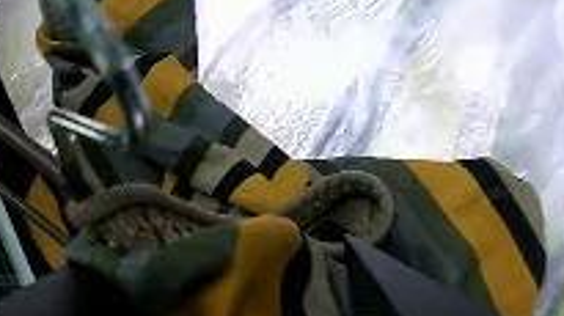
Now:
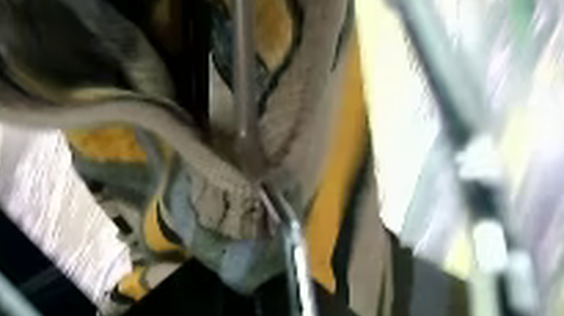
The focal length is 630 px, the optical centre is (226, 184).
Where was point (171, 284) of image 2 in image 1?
on the gripper
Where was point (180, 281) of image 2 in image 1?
on the gripper
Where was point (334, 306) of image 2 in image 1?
on the gripper
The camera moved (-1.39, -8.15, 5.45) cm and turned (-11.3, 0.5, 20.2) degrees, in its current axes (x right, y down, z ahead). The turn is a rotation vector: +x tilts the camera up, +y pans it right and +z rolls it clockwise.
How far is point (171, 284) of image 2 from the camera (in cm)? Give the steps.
Match in image 1: it moves with the camera, so can't triangulate
Depth by eye ≈ 12.6 cm
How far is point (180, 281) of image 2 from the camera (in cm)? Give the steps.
Match in image 1: it moves with the camera, so can't triangulate
Depth by eye ≈ 12.8 cm
